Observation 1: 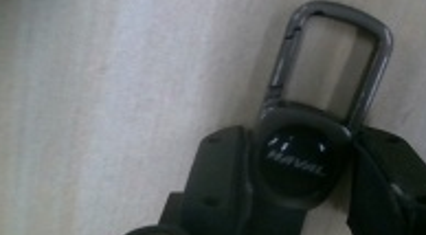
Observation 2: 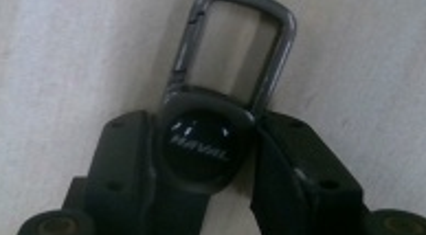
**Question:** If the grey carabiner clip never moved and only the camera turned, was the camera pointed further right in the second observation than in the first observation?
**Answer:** Yes.

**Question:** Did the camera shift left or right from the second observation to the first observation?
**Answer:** Left.

